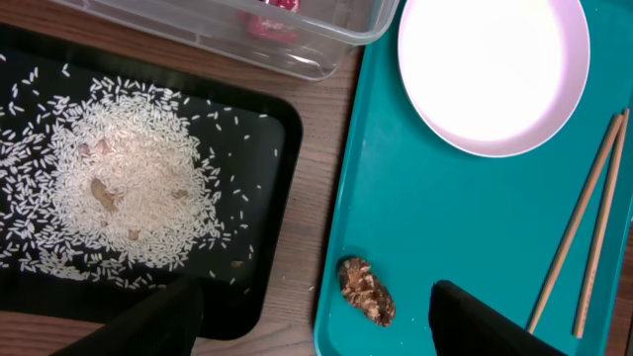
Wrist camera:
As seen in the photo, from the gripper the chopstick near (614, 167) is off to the right.
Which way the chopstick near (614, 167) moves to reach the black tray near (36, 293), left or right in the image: left.
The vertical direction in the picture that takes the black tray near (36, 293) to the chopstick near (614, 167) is up.
